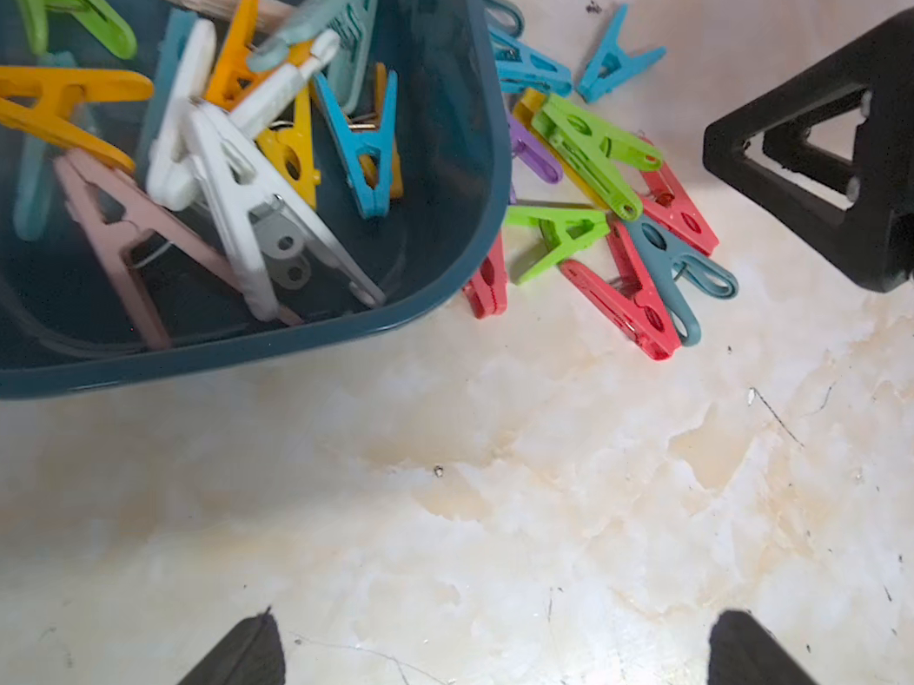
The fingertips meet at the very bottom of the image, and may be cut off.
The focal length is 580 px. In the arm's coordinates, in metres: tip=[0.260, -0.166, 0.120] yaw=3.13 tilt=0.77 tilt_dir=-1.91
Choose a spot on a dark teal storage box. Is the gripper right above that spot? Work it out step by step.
Dark teal storage box: at (99, 372)
Spot straight below the gripper: (386, 569)
Error right in the picture ≈ -0.073 m
Error up in the picture ≈ 0.047 m
Picture right, in the arm's axes = (cos(yaw), sin(yaw)) = (cos(3.13), sin(3.13)) = (-1.000, 0.012)
Picture up, in the arm's axes = (-sin(yaw), cos(yaw)) = (-0.012, -1.000)
Move = error right × picture right + error up × picture up = -0.073 × (-1.000, 0.012) + 0.047 × (-0.012, -1.000) = (0.072, -0.048) m
Target = tip + move = (0.260, -0.166) + (0.072, -0.048) = (0.332, -0.214) m
Distance to move = √(0.072² + (-0.048)²) = 0.087 m
Lined up (within 0.02 m)? 0.087 ≥ 0.02, so no
